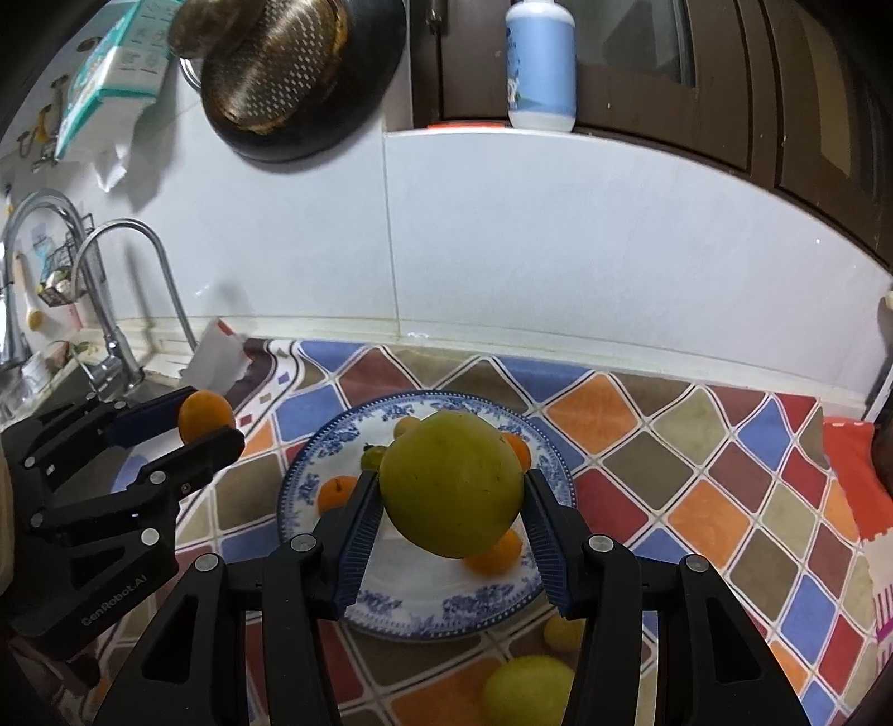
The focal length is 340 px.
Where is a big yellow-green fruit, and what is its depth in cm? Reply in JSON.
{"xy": [451, 485], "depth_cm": 9.4}
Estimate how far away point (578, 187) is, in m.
0.232
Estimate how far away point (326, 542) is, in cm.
7.4
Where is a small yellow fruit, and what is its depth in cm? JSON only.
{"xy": [562, 636], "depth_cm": 14.5}
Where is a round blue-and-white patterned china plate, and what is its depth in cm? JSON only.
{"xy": [413, 593], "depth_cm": 18.2}
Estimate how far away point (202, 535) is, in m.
0.205
